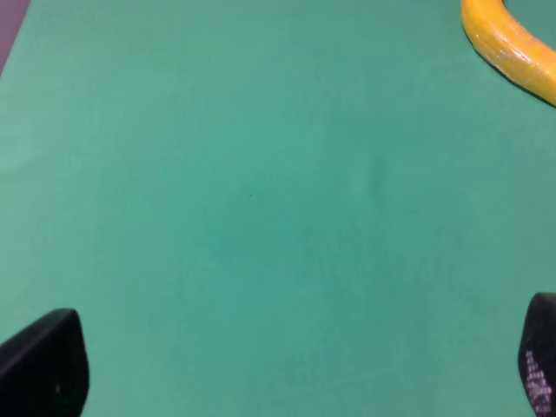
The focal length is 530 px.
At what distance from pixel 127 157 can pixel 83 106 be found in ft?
0.220

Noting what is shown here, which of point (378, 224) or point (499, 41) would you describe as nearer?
point (378, 224)

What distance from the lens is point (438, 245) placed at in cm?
37.6

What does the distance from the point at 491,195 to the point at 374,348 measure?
0.494 feet

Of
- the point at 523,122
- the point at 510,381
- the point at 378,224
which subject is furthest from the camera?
the point at 523,122

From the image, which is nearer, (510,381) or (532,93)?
(510,381)

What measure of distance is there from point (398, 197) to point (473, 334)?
0.109 metres

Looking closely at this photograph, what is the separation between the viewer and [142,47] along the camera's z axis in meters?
0.476

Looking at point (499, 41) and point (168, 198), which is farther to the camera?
point (499, 41)

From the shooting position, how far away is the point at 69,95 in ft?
1.463

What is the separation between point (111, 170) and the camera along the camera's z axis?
1.336 feet

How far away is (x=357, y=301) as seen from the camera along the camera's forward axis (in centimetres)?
35.4

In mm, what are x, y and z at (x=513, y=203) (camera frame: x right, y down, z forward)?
(175, -1, 394)

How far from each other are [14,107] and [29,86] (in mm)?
24

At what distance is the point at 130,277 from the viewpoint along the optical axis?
362mm

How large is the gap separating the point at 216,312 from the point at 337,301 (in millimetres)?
81

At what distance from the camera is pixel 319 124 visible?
431 mm

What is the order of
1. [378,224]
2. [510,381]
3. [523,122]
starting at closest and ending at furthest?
[510,381] → [378,224] → [523,122]

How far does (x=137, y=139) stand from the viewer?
1.388 feet

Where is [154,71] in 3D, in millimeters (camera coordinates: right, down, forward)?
(-107, -116, 461)

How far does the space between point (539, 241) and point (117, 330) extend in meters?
0.295

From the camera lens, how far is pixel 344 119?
43.4cm

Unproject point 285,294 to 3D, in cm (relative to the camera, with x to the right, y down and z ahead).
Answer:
(0.6, 6.0, 35.6)
